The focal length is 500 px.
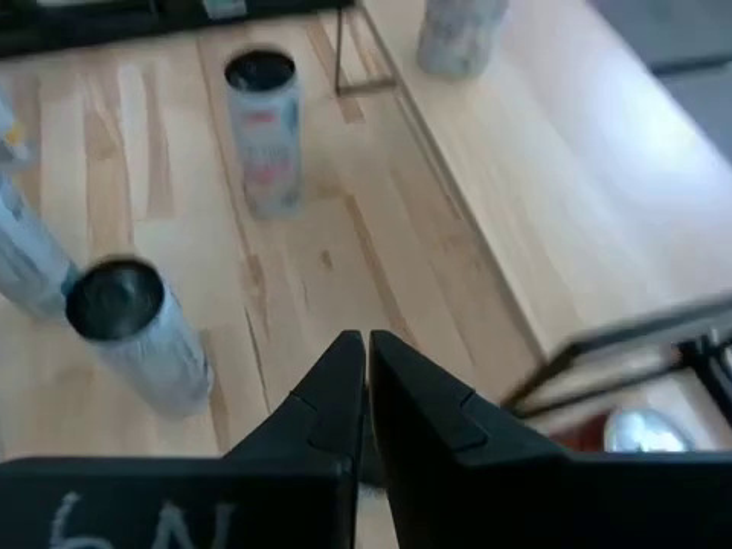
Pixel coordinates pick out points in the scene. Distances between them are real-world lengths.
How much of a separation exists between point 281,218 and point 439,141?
0.628ft

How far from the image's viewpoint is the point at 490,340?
1.455ft

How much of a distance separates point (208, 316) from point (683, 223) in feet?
1.194

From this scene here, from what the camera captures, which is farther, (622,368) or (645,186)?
(622,368)

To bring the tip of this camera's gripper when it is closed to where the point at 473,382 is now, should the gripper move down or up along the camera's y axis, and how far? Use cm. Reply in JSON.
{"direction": "down", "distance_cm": 7.2}

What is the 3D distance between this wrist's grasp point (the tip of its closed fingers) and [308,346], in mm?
321

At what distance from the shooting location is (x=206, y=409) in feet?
1.276

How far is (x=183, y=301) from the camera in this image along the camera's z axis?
0.433m

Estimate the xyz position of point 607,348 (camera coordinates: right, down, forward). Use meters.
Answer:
(0.121, 0.037, 0.260)

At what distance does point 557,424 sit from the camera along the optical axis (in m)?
0.411

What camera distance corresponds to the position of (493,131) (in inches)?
14.36

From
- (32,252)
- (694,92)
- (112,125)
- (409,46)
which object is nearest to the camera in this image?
(32,252)

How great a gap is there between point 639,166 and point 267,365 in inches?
12.45

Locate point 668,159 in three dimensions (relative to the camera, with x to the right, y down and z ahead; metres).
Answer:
(0.213, -0.081, 0.365)

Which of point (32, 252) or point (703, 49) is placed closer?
point (32, 252)

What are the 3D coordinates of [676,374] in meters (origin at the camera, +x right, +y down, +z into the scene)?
(0.267, 0.086, 0.448)

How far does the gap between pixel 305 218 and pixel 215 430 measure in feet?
0.706

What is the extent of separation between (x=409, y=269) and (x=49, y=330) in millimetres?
324

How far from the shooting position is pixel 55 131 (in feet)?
1.687

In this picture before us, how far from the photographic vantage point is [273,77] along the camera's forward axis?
0.361m

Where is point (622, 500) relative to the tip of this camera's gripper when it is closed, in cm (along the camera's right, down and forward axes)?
(1.7, -0.2, -7.3)

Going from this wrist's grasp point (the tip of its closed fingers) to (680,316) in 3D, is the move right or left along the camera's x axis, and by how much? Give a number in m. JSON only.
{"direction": "right", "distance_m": 0.164}

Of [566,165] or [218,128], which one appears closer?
[566,165]

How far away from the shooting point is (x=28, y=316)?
0.409 metres

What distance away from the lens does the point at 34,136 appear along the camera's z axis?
0.508 meters

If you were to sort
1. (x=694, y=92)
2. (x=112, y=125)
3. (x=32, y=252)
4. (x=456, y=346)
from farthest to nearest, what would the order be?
(x=694, y=92) > (x=112, y=125) > (x=456, y=346) > (x=32, y=252)

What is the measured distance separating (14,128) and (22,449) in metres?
0.305
